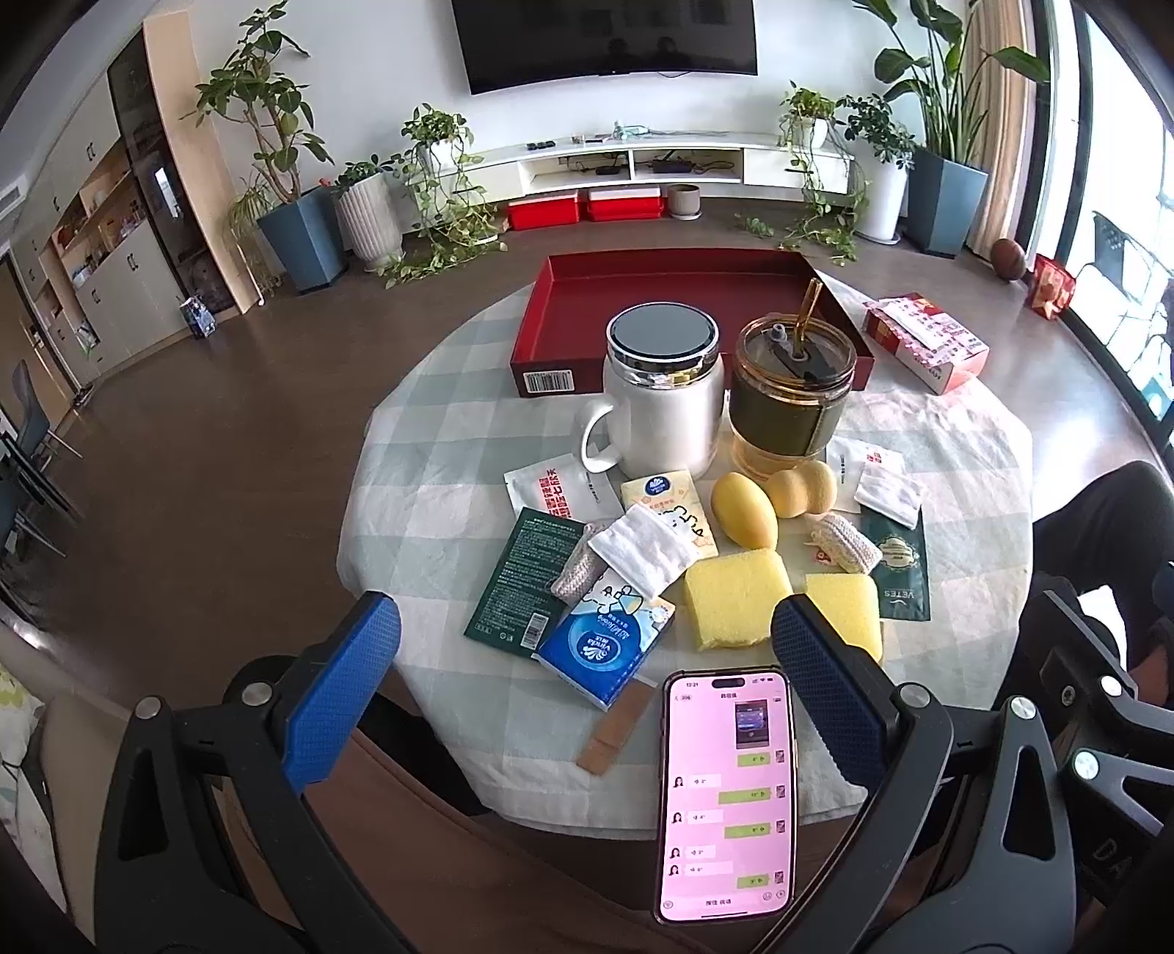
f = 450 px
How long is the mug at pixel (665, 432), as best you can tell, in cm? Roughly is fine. 13 cm end to end.
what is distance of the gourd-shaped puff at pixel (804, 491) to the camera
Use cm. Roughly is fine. Maybe 29 cm.
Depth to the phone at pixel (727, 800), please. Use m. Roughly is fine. That's 0.19 m.
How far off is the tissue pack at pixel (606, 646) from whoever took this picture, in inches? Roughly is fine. The tissue pack at pixel (606, 646) sits about 10 in away.
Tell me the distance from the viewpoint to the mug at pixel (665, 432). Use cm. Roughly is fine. The depth is 30 cm.
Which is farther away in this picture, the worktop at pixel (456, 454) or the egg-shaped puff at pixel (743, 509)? The worktop is more distant.
